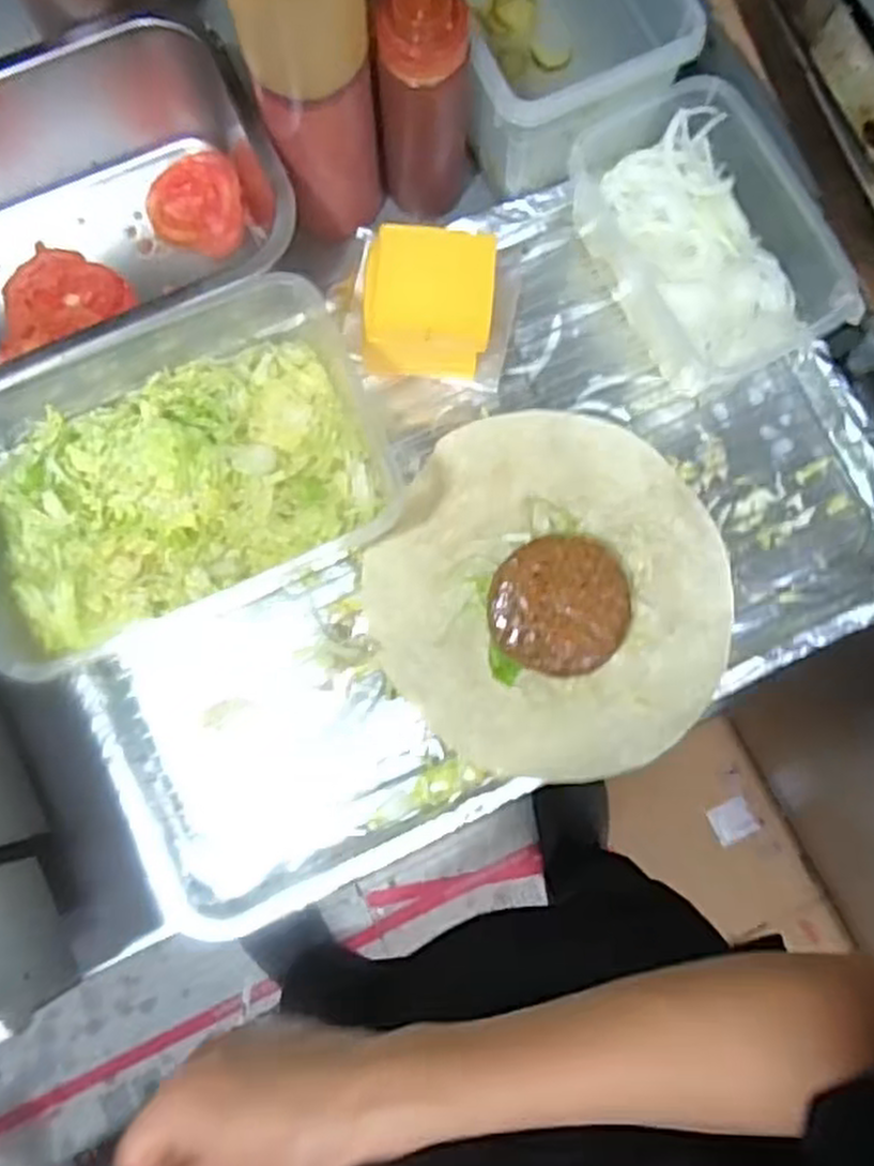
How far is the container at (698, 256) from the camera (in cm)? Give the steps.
Edges: (632, 105), (772, 358)
Actual size ~ 20.8 cm
Size in the image = sqrt((772 - 632)**2 + (358 - 105)**2) = 289 px
Focal length ~ 820 px
Distance = focal length * actual size / size in the image = 820 * 20.8 / 289 = 59.0 cm
